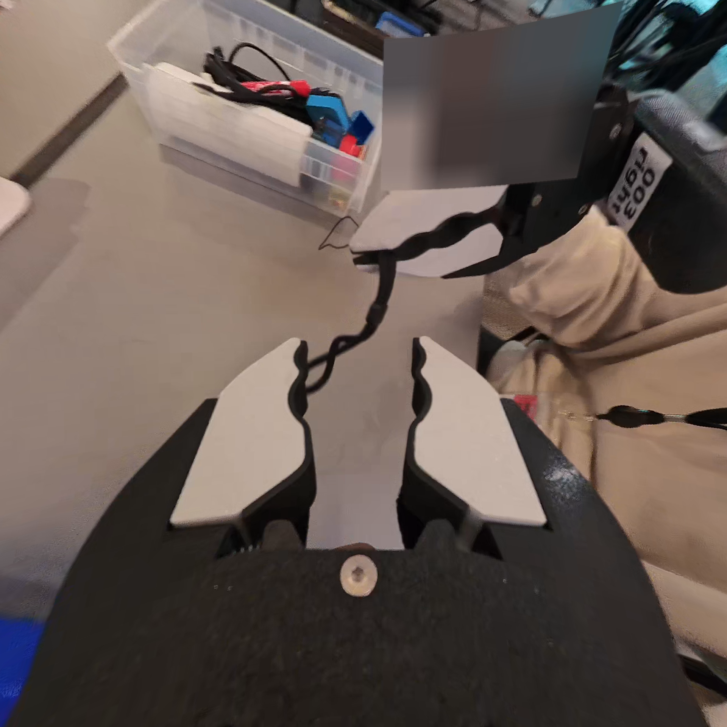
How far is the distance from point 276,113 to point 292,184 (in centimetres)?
8.0

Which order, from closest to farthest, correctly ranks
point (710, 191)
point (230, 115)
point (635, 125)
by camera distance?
point (710, 191)
point (635, 125)
point (230, 115)

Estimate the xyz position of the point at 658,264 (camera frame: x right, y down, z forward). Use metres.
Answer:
(0.140, -0.047, 0.145)

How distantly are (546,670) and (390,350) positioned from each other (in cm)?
36.9

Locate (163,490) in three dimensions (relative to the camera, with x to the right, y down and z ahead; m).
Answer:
(-0.043, 0.027, 0.066)

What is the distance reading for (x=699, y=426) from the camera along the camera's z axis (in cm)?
30.8

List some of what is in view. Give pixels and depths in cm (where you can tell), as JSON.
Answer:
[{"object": "clear plastic bin", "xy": [251, 130]}, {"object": "black braided cord", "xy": [377, 314]}, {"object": "beige table", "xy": [157, 314], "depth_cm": 33.5}]

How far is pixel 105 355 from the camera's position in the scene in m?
0.308

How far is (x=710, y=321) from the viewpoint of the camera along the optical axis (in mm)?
323

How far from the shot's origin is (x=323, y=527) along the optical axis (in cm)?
31.2

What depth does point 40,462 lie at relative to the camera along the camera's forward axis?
266 millimetres

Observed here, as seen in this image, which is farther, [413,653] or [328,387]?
[328,387]

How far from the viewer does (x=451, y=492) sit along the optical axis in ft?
0.215

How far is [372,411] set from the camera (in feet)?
1.210

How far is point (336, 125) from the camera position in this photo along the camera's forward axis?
437mm

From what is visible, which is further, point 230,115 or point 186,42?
point 186,42

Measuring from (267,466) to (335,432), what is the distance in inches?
11.09

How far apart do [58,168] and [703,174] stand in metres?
0.570
